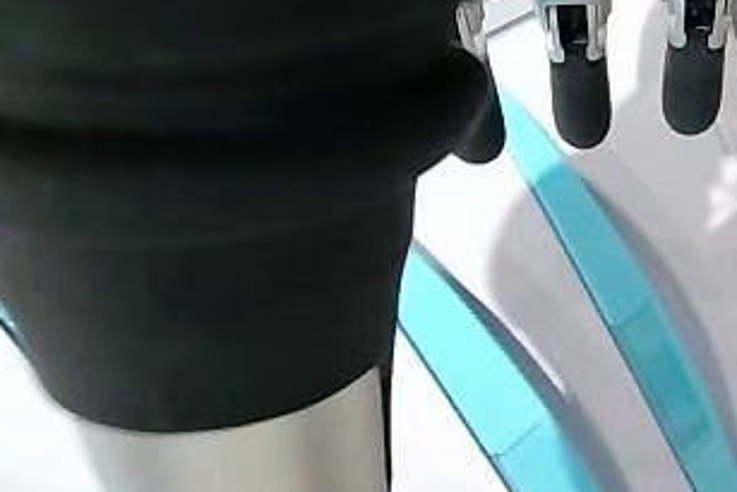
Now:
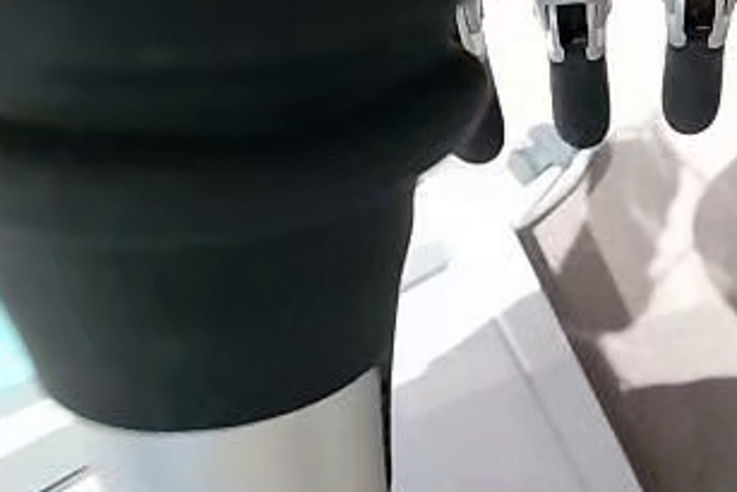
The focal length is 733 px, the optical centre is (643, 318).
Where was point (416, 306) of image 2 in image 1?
out of view
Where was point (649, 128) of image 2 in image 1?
out of view
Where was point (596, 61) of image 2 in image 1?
on the gripper
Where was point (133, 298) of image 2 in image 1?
on the gripper
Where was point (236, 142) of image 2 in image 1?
on the gripper
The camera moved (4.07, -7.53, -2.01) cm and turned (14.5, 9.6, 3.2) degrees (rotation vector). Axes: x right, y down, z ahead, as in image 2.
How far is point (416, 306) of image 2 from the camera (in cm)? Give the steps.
Same point in image 1: out of view, so can't triangulate
Depth by eye: about 54.7 cm
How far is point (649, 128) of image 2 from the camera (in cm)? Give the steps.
Same point in image 1: out of view, so can't triangulate
Depth by eye: about 77.7 cm
